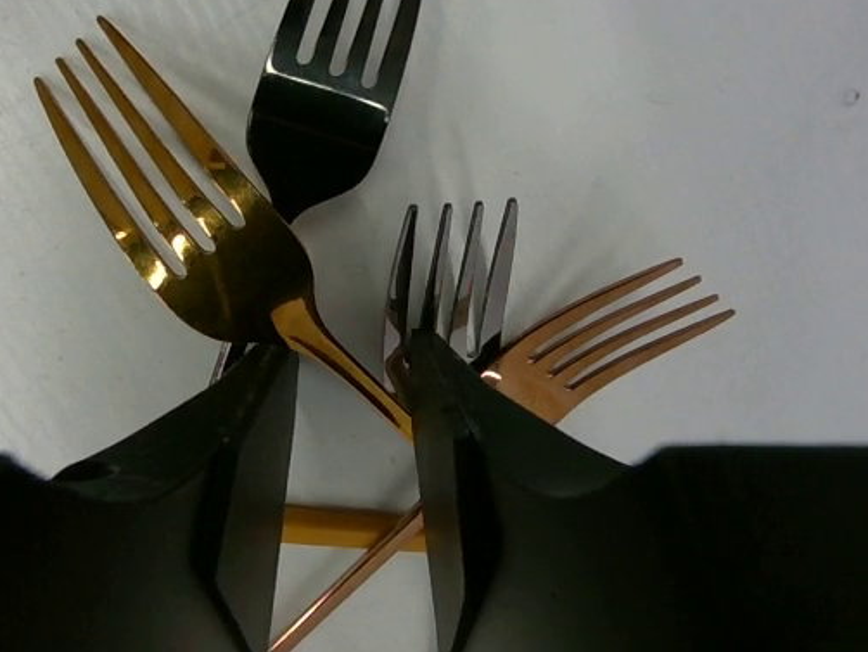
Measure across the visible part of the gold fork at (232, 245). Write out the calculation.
Actual size ≈ 2.6 cm
Edges: (166, 303), (274, 210)
Apparent size = √((274 − 166)² + (303 − 210)²) = 143 px
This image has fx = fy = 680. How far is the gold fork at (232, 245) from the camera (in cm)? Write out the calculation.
Depth = focal length × actual size ÷ apparent size = 680 × 2.6 ÷ 143 = 12.4 cm
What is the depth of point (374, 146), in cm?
12.0
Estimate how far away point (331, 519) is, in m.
0.163
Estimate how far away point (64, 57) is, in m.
0.130
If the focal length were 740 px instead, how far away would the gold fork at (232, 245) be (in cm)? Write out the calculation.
Depth = focal length × actual size ÷ apparent size = 740 × 2.6 ÷ 143 = 13.5 cm
